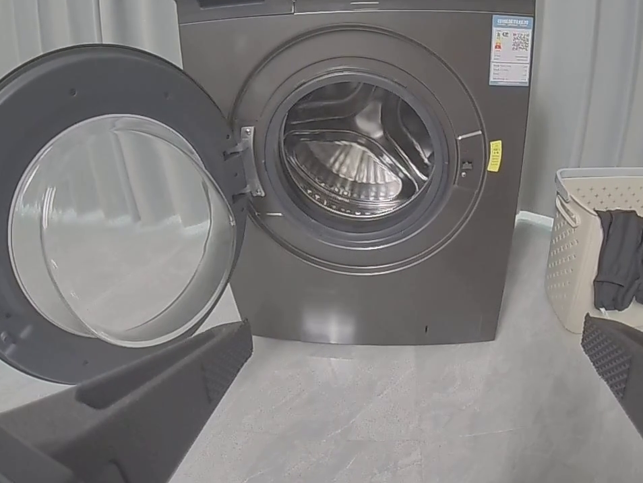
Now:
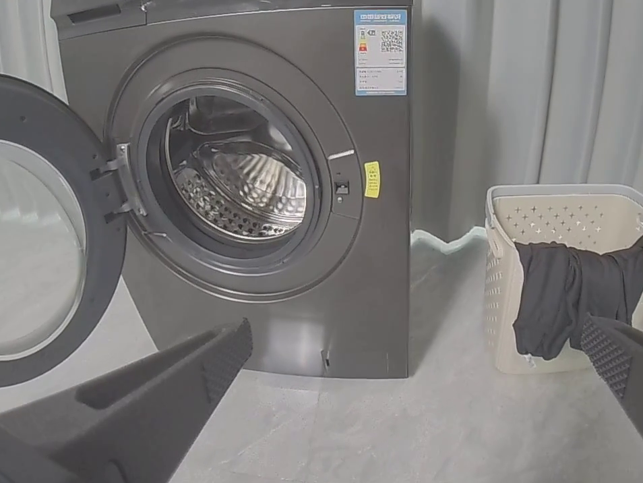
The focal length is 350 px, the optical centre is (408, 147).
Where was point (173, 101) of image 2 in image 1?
[312, 86]
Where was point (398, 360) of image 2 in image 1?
[490, 323]
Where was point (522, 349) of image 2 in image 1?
[598, 303]
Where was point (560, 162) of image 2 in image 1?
[598, 151]
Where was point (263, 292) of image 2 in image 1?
[375, 264]
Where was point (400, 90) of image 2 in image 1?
[523, 82]
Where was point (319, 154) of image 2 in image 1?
[450, 134]
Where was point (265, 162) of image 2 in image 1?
[351, 149]
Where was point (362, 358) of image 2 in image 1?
[458, 322]
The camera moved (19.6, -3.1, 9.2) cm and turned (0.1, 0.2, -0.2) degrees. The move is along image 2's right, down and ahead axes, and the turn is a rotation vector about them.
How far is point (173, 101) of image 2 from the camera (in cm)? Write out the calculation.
In image 1: (312, 86)
Lens distortion: too large to triangulate
Depth by eye ~ 46.3 cm
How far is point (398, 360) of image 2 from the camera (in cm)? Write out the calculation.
In image 1: (490, 323)
Lens distortion: too large to triangulate
Depth by eye ~ 63.4 cm
